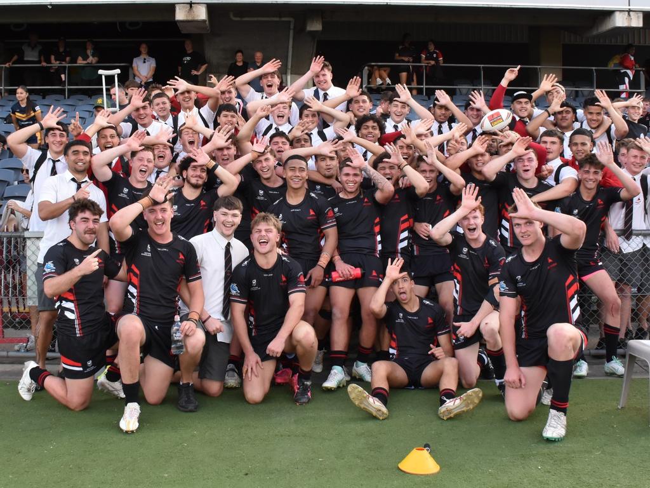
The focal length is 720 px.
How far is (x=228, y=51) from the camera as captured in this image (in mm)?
16656

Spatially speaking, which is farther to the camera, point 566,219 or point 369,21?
point 369,21

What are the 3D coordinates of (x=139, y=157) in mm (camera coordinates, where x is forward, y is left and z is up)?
(6879, 1780, 833)

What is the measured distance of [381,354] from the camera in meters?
6.89

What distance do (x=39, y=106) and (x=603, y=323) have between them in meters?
12.4

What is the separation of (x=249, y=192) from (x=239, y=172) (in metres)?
0.23

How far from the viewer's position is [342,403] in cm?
621

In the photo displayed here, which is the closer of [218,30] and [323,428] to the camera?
[323,428]

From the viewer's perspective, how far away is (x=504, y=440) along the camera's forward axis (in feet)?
17.4

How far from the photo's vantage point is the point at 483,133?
26.0ft

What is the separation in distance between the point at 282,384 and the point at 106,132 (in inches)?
125

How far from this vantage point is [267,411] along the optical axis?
19.7 ft

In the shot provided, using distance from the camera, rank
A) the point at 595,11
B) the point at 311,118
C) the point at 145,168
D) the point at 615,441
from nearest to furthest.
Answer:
the point at 615,441 < the point at 145,168 < the point at 311,118 < the point at 595,11

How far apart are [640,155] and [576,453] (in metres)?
3.71

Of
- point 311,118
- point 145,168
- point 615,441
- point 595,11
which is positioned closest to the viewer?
point 615,441

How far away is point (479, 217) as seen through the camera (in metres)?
6.61

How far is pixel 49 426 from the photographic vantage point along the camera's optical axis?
18.6ft

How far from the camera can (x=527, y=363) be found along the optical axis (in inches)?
229

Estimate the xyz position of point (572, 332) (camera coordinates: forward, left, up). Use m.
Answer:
(5.42, -1.87, -0.67)

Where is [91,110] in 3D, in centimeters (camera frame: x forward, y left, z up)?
(1430, 468, 267)

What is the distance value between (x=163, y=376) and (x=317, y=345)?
136cm

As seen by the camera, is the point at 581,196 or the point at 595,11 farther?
the point at 595,11

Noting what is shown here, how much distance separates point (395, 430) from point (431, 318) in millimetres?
1328
